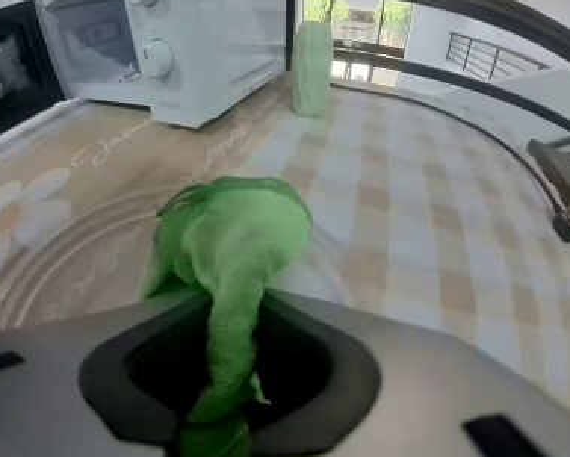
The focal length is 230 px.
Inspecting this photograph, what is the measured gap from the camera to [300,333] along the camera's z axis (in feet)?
0.264

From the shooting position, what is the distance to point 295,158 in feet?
0.766

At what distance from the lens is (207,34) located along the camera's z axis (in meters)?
0.173

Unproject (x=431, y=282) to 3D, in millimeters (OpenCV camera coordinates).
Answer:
(102, 40, 156)

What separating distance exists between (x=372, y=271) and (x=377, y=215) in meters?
0.053

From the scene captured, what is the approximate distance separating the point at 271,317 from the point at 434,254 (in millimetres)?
143

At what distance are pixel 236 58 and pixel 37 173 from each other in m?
0.308

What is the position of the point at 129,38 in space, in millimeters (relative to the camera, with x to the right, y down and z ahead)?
(-390, -484, 369)

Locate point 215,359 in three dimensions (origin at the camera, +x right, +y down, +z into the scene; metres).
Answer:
(-0.028, 0.059, 0.095)

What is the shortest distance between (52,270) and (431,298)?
10.53 inches

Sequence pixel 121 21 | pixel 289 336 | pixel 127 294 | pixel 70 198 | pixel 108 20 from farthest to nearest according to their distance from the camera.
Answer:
pixel 121 21 > pixel 108 20 > pixel 70 198 > pixel 127 294 > pixel 289 336

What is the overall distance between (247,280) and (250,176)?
0.432 ft

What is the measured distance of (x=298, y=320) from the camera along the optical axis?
0.277 ft

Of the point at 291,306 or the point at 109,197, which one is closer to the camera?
the point at 291,306

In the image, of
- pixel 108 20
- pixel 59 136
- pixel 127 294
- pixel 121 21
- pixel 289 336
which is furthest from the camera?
pixel 121 21

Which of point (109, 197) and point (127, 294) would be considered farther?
point (109, 197)

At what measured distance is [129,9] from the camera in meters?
0.131

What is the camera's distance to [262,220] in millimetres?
112

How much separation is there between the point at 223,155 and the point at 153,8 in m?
0.170

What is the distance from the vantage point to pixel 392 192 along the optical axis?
211 millimetres

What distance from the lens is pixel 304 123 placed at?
288mm

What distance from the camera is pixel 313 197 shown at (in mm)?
199

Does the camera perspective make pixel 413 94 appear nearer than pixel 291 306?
No
